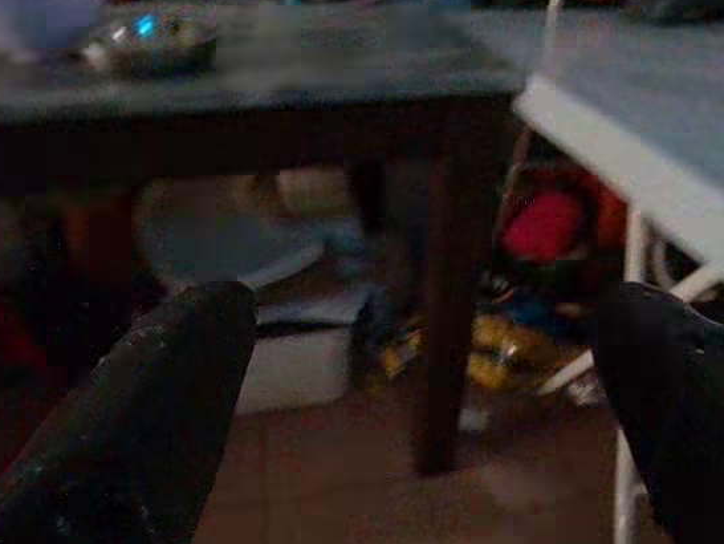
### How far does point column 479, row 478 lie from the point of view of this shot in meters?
about 0.912m

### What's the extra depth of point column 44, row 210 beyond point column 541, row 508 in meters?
about 0.142m

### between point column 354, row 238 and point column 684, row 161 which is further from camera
point column 354, row 238

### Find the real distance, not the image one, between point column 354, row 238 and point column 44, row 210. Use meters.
about 0.566m

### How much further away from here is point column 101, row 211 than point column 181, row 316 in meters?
about 0.925m

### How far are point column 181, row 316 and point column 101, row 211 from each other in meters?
about 1.034m

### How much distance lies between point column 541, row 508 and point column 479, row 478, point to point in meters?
about 0.111m

